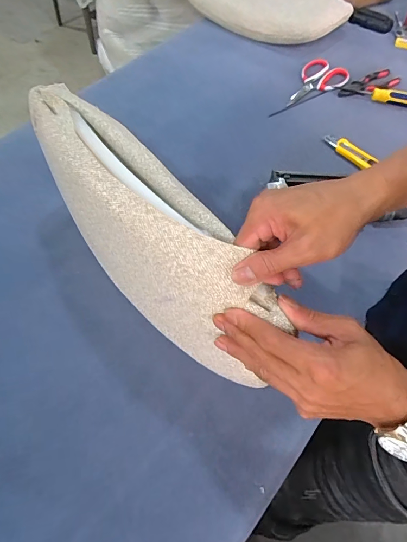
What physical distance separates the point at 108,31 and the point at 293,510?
1.967 m

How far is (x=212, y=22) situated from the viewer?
960mm

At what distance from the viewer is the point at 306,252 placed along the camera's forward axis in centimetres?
26.1

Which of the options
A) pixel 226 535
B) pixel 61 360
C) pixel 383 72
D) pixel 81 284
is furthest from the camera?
pixel 383 72

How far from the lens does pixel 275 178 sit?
613mm

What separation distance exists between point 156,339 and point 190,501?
19.3 cm

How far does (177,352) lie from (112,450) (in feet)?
0.452

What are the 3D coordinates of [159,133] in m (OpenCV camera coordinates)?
(-0.089, -0.279, 0.714)

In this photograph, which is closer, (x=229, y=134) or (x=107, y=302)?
(x=107, y=302)

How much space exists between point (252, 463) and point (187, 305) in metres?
0.222

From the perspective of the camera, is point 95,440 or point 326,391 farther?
point 95,440

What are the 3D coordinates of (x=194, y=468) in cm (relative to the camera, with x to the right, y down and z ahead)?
(-1.0, 23.1, 41.1)

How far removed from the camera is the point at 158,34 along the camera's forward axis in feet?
5.364

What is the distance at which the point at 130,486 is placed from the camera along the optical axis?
0.396 metres

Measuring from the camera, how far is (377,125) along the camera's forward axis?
0.740 metres

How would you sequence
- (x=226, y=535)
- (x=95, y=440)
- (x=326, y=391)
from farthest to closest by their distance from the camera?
1. (x=95, y=440)
2. (x=226, y=535)
3. (x=326, y=391)

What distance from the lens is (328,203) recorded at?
0.262 meters

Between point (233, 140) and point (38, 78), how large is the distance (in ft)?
7.313

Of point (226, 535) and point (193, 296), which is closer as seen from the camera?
point (193, 296)

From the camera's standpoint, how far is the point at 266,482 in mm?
410

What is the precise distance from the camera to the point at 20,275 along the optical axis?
540 millimetres

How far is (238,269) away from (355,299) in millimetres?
351

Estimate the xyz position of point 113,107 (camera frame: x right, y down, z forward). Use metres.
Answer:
(-0.185, -0.335, 0.721)
